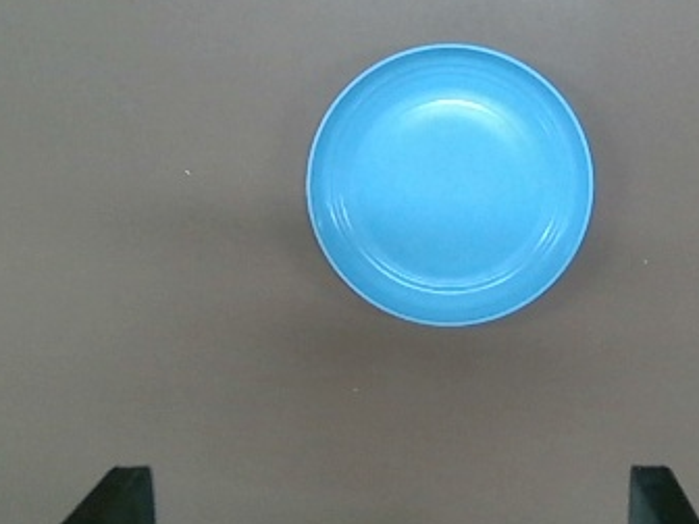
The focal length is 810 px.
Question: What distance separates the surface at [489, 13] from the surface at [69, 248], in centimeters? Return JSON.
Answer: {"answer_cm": 35}

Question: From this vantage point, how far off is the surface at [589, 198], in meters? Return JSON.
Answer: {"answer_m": 0.54}

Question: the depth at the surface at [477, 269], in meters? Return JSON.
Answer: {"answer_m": 0.58}

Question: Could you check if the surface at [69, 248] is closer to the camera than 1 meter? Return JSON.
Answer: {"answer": true}

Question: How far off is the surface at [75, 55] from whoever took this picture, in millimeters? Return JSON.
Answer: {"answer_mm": 579}

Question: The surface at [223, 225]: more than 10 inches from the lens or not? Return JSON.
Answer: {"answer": true}

